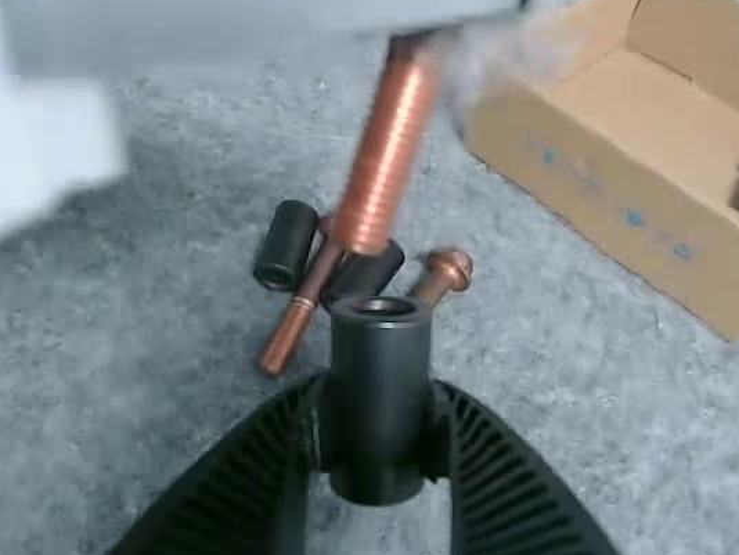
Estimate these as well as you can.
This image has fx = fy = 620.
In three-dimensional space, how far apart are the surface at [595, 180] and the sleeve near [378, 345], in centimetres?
around 17.1 cm

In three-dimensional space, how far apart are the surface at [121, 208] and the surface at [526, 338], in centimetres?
around 17.3 cm

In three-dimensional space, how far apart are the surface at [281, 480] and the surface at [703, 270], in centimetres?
around 20.4 cm

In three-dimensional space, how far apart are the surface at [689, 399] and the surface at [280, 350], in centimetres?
around 15.4 cm

